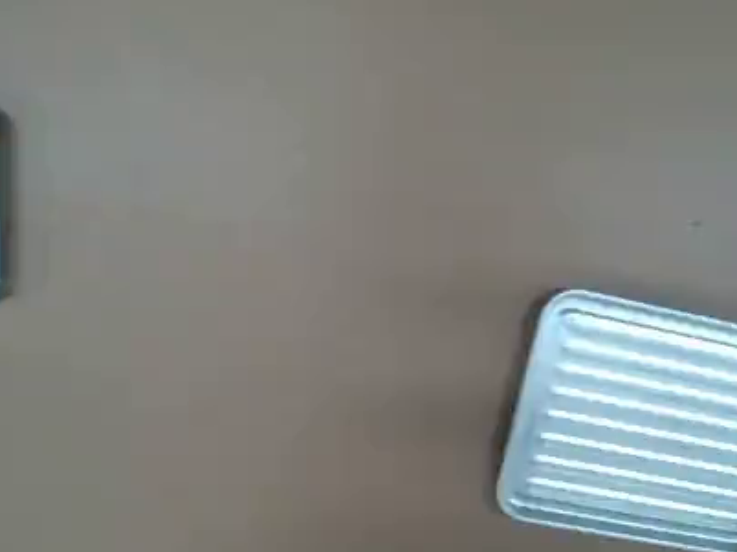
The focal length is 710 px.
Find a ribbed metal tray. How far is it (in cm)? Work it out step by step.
Position in the image: (664, 420)
Edges: (638, 539), (689, 313)
Apparent size = sqrt((689 - 638)^2 + (539 - 313)^2) = 232 px
Physical size ≈ 19.9 cm
Depth = focal length * physical size / apparent size = 710 * 19.9 / 232 = 60.9 cm
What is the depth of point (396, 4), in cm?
52.4
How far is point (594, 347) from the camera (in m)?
0.57
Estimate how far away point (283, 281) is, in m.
0.56
